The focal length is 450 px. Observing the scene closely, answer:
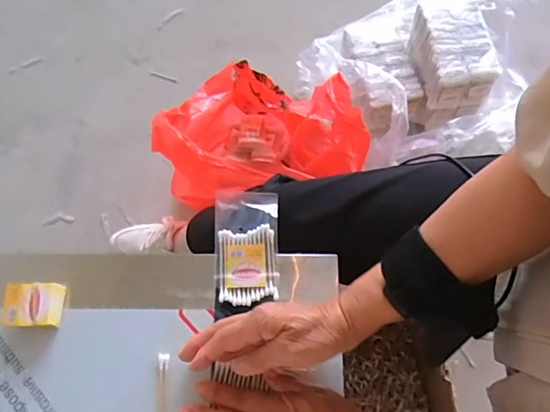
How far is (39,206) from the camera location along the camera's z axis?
0.97 m

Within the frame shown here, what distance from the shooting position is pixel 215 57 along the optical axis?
3.712ft

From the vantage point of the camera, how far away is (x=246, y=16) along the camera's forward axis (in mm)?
1174

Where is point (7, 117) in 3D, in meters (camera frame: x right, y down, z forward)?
(-0.632, -0.210, 1.068)

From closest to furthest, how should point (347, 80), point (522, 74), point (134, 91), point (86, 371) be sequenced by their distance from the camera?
1. point (86, 371)
2. point (347, 80)
3. point (522, 74)
4. point (134, 91)

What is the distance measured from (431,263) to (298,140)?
0.49m

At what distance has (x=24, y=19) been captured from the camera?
1.18 m

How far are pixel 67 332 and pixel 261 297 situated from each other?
193 millimetres

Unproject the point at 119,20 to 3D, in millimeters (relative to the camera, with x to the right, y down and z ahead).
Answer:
(-400, -477, 1162)

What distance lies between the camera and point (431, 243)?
338mm

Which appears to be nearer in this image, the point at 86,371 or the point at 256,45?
the point at 86,371

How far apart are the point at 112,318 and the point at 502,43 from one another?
0.92 m

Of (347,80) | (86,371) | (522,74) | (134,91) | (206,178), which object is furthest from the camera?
(134,91)

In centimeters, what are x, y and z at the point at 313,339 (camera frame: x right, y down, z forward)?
(3.1, 10.6, 35.7)

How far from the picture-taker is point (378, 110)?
2.932 feet

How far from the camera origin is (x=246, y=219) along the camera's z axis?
0.48 metres

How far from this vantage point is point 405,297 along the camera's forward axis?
34.5 centimetres

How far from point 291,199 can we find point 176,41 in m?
0.82

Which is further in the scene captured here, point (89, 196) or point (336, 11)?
point (336, 11)

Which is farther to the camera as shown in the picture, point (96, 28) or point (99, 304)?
point (96, 28)

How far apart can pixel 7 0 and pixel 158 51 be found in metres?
0.45

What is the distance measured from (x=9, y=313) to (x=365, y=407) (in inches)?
23.34

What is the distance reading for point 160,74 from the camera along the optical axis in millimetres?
1108
